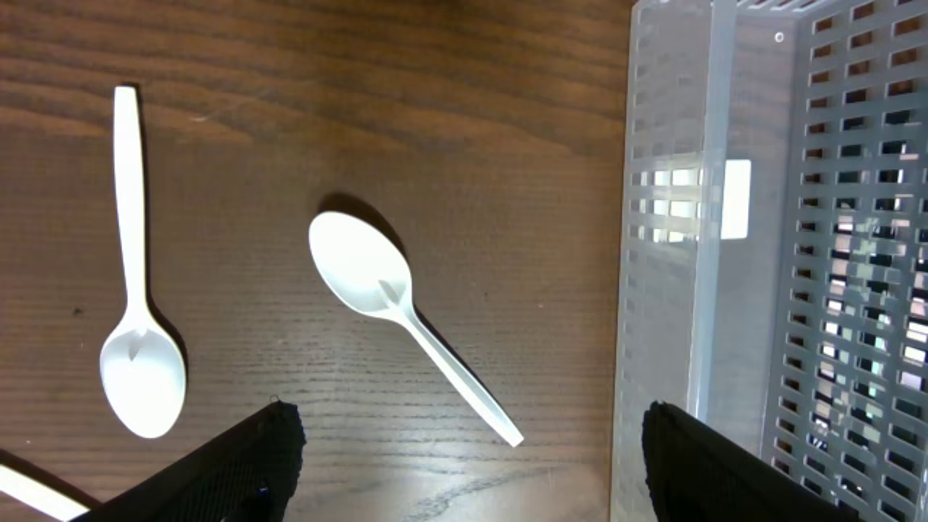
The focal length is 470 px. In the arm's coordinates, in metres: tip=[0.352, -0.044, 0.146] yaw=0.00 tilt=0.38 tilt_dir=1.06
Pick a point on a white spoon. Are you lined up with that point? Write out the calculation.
White spoon: pixel (363, 266)
Where the gripper would land: (409, 292)
Error right in the picture ≈ -0.023 m
Error up in the picture ≈ 0.013 m
Picture right, in the arm's axes = (cos(yaw), sin(yaw)) = (cos(0.00), sin(0.00)) = (1.000, 0.000)
Picture up, in the arm's axes = (-sin(yaw), cos(yaw)) = (0.000, 1.000)
Move = error right × picture right + error up × picture up = -0.023 × (1.000, 0.000) + 0.013 × (0.000, 1.000) = (-0.023, 0.013) m
Goal = tip + move = (0.352, -0.044) + (-0.023, 0.013) = (0.329, -0.031) m
Length of the move = √((-0.023)² + 0.013²) = 0.026 m
Lined up (within 0.02 m)? 0.026 ≥ 0.02, so no
